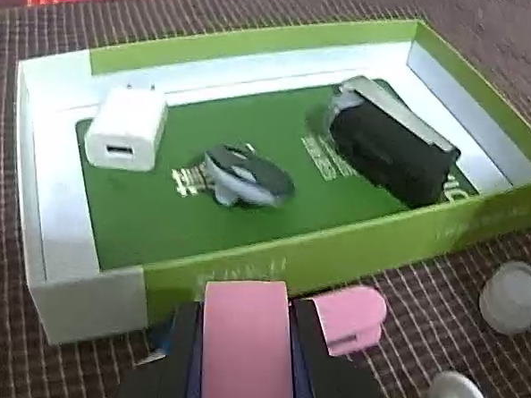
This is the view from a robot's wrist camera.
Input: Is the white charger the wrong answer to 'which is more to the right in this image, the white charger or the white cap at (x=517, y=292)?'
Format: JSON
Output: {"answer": "yes"}
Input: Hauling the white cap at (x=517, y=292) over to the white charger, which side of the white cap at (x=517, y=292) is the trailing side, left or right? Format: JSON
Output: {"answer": "right"}
